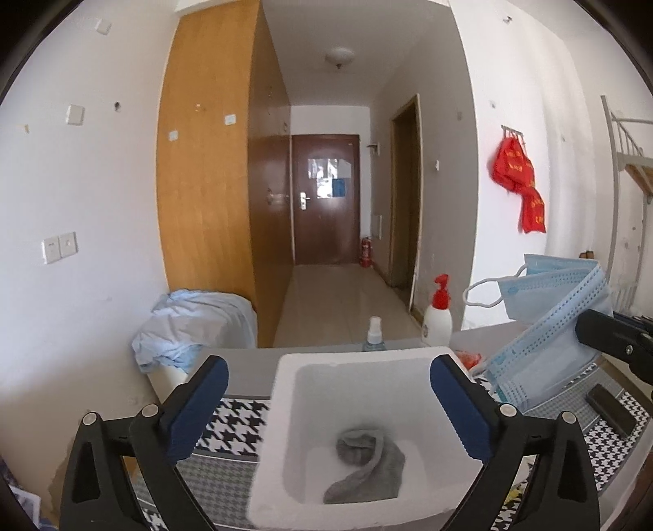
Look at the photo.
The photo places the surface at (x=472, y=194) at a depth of 1.228m.
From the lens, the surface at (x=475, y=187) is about 1.193m away.
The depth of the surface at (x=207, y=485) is 0.214m.
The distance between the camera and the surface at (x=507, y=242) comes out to 1.270m.
